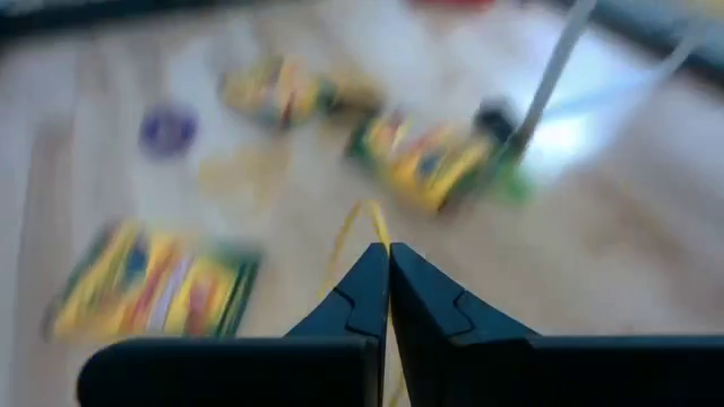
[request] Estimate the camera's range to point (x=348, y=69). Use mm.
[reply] 405
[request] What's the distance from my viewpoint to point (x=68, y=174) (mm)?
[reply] 305
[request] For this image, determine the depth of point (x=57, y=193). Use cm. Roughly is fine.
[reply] 29
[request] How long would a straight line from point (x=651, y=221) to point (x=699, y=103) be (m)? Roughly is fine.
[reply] 0.19
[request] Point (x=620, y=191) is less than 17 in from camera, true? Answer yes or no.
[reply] yes
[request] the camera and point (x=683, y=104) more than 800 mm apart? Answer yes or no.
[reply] no
